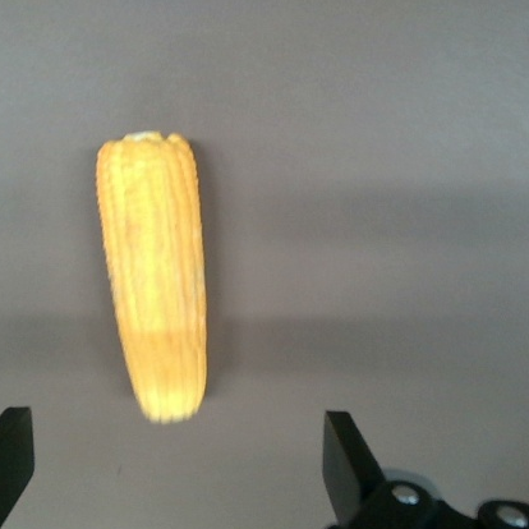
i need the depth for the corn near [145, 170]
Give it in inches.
I'd say 9.1 in.
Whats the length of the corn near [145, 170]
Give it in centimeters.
I'd say 15.6 cm.
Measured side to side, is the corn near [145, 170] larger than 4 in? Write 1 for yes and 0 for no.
0
